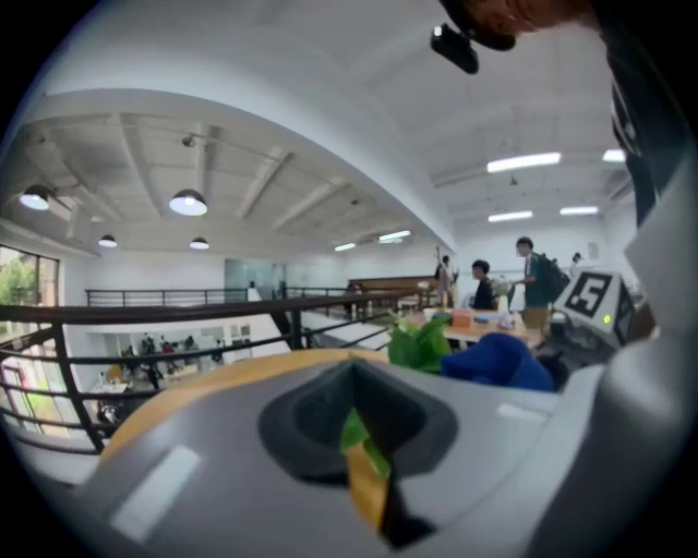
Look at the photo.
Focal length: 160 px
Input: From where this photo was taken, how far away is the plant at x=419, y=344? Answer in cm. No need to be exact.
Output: ~25 centimeters
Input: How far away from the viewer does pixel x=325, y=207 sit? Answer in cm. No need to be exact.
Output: ~407 centimeters
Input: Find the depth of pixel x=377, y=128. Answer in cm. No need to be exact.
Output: ~169 centimeters
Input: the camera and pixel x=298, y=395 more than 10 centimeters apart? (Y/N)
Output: N
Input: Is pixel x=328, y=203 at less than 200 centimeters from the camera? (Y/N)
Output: N
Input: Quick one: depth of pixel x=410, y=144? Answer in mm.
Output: ~2366 millimeters
